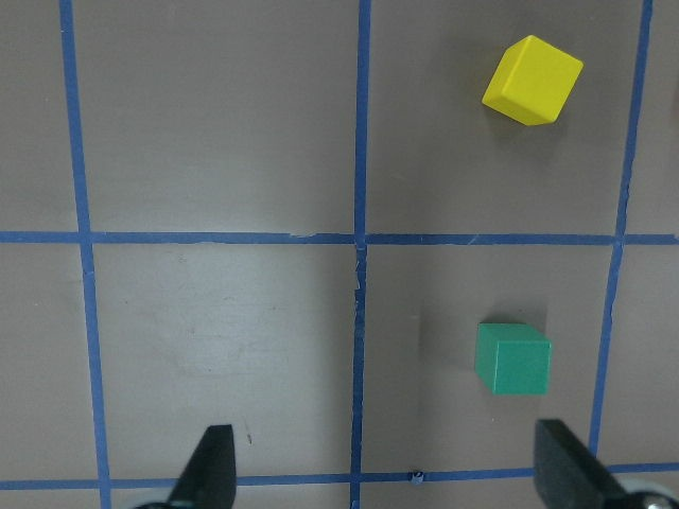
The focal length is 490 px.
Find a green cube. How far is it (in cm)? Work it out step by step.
Pixel: (512, 360)
Opposite edges: (475, 357), (550, 360)
Apparent span = √((550 - 475)² + (360 - 357)²) = 75 px
Physical span ≈ 6.6 cm
Distance = focal length · physical span / apparent span = 490 · 6.6 / 75 = 43.1 cm
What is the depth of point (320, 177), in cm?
43.1
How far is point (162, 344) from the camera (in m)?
0.450
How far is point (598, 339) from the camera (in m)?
0.478
